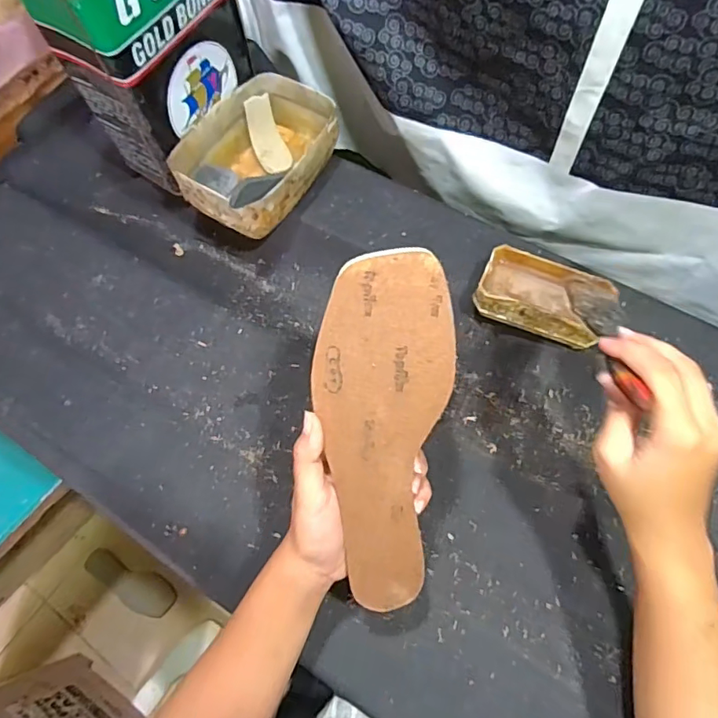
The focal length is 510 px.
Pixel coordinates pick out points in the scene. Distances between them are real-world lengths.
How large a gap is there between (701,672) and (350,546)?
0.22m

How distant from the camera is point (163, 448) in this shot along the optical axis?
48.6cm

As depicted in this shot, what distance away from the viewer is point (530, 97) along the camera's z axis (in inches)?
24.29

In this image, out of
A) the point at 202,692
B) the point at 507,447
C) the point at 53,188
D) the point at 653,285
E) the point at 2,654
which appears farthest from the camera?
the point at 2,654

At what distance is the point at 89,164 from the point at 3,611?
1129 mm

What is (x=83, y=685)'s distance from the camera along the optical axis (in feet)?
3.43

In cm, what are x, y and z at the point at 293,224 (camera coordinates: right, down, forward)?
(-7.6, -15.6, 59.6)

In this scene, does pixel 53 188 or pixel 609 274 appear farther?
pixel 609 274

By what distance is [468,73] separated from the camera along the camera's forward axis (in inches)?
25.39

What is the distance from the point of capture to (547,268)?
51.2cm

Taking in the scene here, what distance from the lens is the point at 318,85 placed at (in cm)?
80.9

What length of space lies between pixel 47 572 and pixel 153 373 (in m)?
1.01

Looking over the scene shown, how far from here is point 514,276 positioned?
53.3cm

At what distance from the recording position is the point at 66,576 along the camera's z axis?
4.033ft

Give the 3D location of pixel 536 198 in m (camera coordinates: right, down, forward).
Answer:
(0.247, -0.224, 0.717)

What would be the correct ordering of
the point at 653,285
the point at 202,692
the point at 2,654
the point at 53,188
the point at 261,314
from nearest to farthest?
the point at 202,692 < the point at 261,314 < the point at 53,188 < the point at 653,285 < the point at 2,654

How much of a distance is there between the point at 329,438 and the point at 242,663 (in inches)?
6.60

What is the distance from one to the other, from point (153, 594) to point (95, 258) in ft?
3.01

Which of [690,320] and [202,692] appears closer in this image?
[202,692]

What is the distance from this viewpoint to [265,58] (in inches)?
30.47

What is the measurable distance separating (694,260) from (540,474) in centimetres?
45.9

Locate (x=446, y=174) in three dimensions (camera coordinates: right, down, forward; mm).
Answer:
(129, -271, 758)
